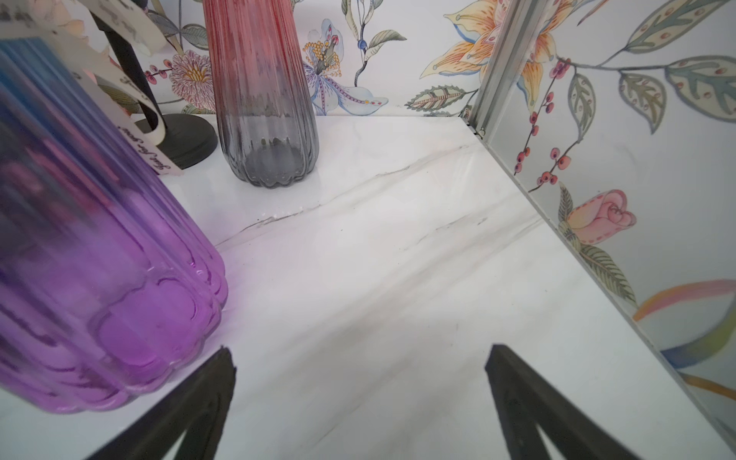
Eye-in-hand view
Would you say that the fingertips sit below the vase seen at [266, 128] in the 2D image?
Yes.
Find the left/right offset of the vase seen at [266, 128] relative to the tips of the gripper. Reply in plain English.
The left/right gap between the gripper fingers and the vase seen at [266, 128] measures 8.9cm to the left.
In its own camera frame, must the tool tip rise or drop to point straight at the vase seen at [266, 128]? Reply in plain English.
In the wrist camera image, pointing straight at the vase seen at [266, 128] requires the gripper to move up.
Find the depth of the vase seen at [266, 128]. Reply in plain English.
From where the picture was taken, the vase seen at [266, 128] is about 24.1cm away.
